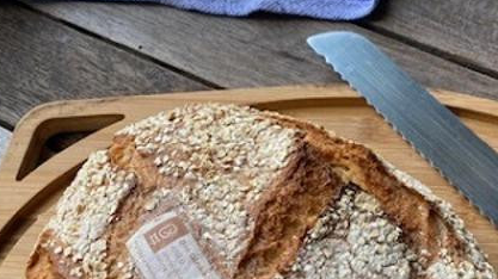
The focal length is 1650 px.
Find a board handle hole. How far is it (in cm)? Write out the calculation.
Position in the image: (60, 137)
Opposite edges: (16, 174), (122, 113)
Span in the image = sqrt((122 - 16)**2 + (174 - 113)**2) = 122 px
Actual span ~ 6.9 cm
Distance = focal length * actual span / span in the image = 1650 * 6.9 / 122 = 93.3 cm
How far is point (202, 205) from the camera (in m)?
0.776
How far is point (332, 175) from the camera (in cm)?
77.9
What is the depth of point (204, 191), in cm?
77.9
